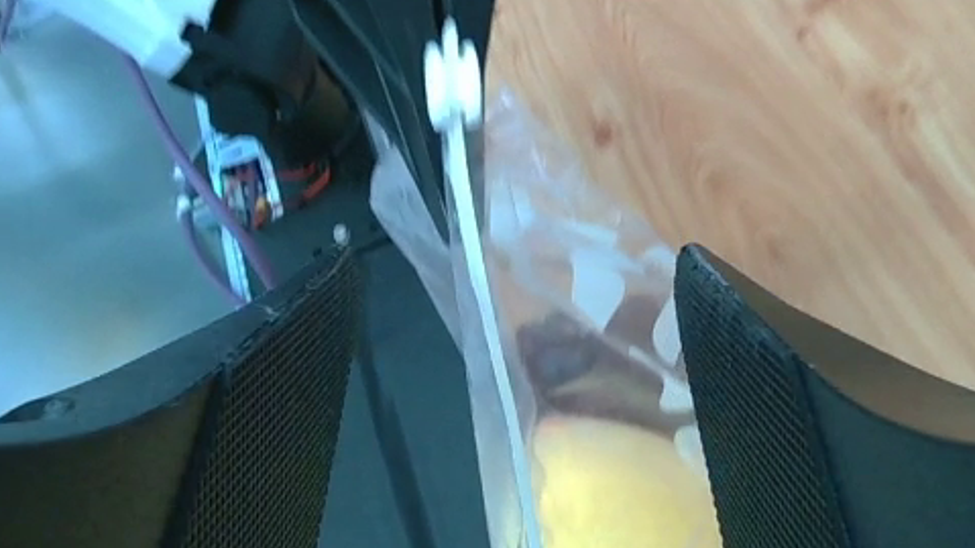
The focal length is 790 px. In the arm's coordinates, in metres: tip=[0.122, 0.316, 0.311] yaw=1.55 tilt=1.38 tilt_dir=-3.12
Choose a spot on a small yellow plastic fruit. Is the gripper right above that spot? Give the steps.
Small yellow plastic fruit: at (627, 520)
Spot straight below the gripper: (615, 417)
Gap right in the picture: about 0.003 m
Gap up in the picture: about -0.032 m
Picture right, in the arm's axes = (cos(yaw), sin(yaw)) = (cos(1.55), sin(1.55)) = (0.021, 1.000)
Picture up, in the arm's axes = (-sin(yaw), cos(yaw)) = (-1.000, 0.021)
Move = gap right * picture right + gap up * picture up = 0.003 * (0.021, 1.000) + (-0.032) * (-1.000, 0.021) = (0.032, 0.002) m
Target = tip + move = (0.122, 0.316) + (0.032, 0.002) = (0.154, 0.318) m
Distance to move = sqrt(0.032^2 + 0.002^2) = 0.032 m
Lined up (within 0.02 m)? 0.032 >= 0.02, so no
